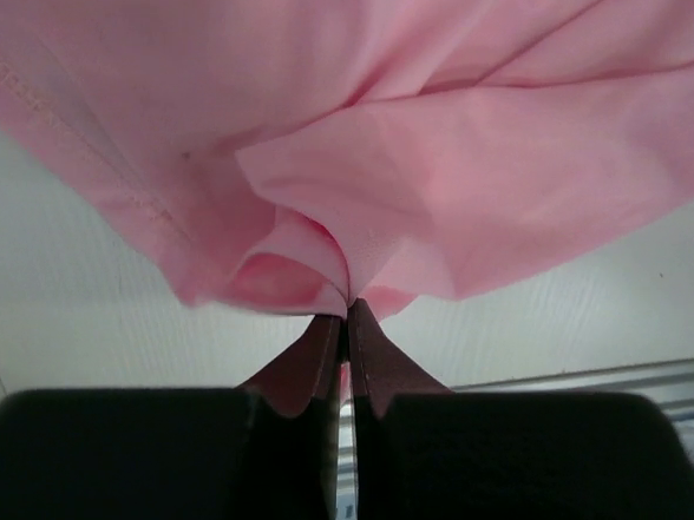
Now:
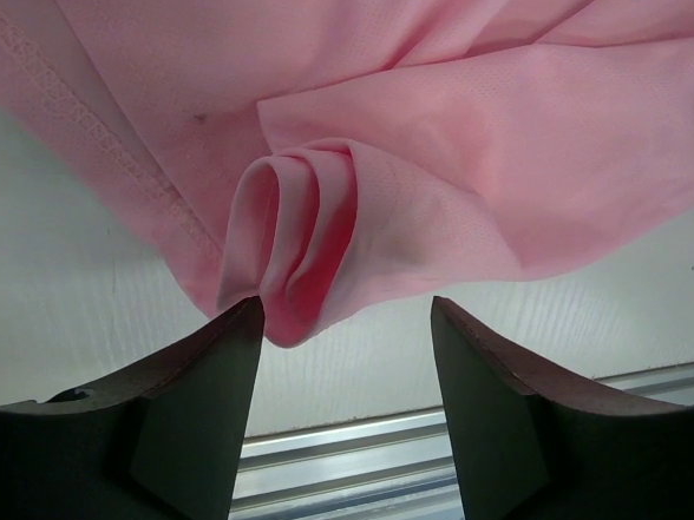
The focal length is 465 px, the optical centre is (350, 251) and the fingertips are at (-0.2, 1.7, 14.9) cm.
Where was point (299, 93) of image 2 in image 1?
[271, 139]
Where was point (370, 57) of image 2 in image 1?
[332, 98]
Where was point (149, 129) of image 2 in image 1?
[144, 166]
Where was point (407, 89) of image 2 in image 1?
[367, 123]
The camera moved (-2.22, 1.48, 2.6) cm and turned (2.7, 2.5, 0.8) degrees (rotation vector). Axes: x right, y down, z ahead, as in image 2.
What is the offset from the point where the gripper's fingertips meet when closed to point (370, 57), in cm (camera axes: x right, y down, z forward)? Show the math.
Same point in image 1: (332, 98)
Lens distortion: small
Without the rotation = (332, 98) rotated by (-2.7, -2.5, -0.8) degrees = (310, 122)
Parallax in y = 122 - 57 = 65 px
Pixels from centre = 122 - 251 = -129 px
Depth = (focal length * move down - pixels from centre * move ahead) / parallax = (465 * 1.48 - (-129) * 2.6) / 65 = (688.2 - (-335.4)) / 65 = 1023.6 / 65 = 15.7 cm
Right of the camera = (x - centre x) * depth / focal length = (370 - 350) * 15.7 / 465 = 0.7 cm
Down from the camera = (y - centre y) * depth / focal length = (57 - 251) * 15.7 / 465 = -6.6 cm
From the fingertips = (right, down, depth) - fingertips = (0.7, -6.6, 15.7) - (-0.2, 1.7, 14.9) = (0.9, -8.3, 0.8) cm
Is that point where the fingertips would close? no
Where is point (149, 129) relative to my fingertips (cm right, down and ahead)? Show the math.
Same point in image 1: (144, 166)
Lens distortion: small
Without the rotation = (144, 166) rotated by (-2.7, -2.5, -0.8) degrees = (120, 190)
Parallax in y = 190 - 129 = 61 px
Pixels from centre = 190 - 251 = -61 px
Depth = (focal length * move down - pixels from centre * move ahead) / parallax = (465 * 1.48 - (-61) * 2.6) / 61 = (688.2 - (-158.6)) / 61 = 846.8 / 61 = 13.9 cm
Right of the camera = (x - centre x) * depth / focal length = (149 - 350) * 13.9 / 465 = -6.0 cm
Down from the camera = (y - centre y) * depth / focal length = (129 - 251) * 13.9 / 465 = -3.6 cm
From the fingertips = (right, down, depth) - fingertips = (-6.0, -3.6, 13.9) - (-0.2, 1.7, 14.9) = (-5.8, -5.3, -1.0) cm
Is that point where the fingertips would close? no
